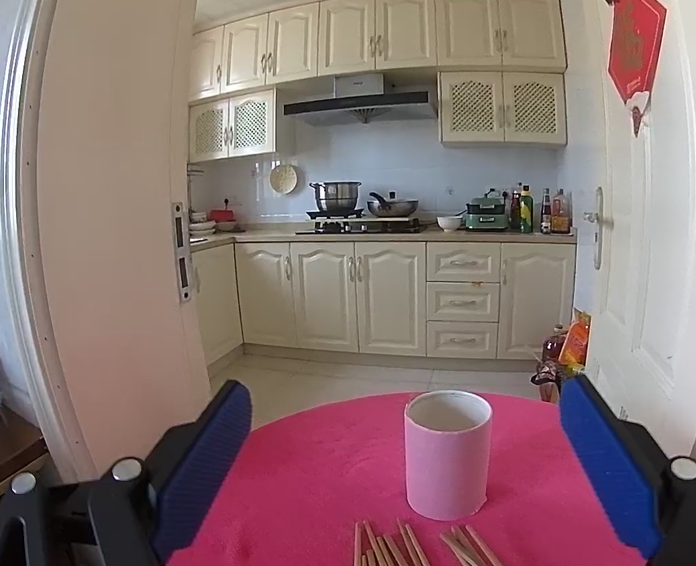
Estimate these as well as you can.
Judging by depth only, is the pink cup at 448,454 nearer to the viewer than pixel 458,29?
Yes
what is distance of the pink tablecloth at 293,493 to the camera
I'd say 0.39 metres.
How far is the pink tablecloth at 293,493 located from pixel 656,81?
Around 0.90 metres, point to point.
Does pixel 321,116 fall at a range of less than 1.5 metres from the camera?
No
Could you work out the distance between the pink cup at 448,454 and pixel 517,315?
They're about 1.95 metres apart.
Tell me whether pixel 656,81 is closer to the camera than pixel 407,517.
No
camera to pixel 460,266 distance pls
About 2.14 metres.
